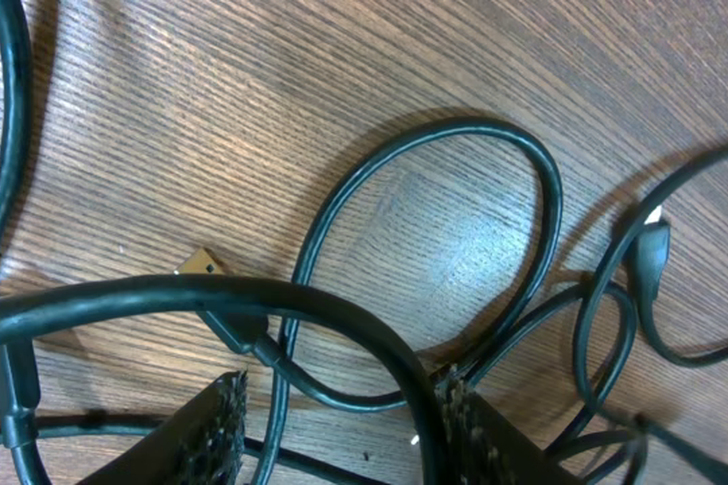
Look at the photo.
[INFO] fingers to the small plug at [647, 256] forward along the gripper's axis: 9.2cm.
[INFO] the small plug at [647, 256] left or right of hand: Right.
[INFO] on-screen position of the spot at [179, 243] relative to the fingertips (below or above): Above.
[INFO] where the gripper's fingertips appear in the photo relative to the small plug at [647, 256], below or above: Below.
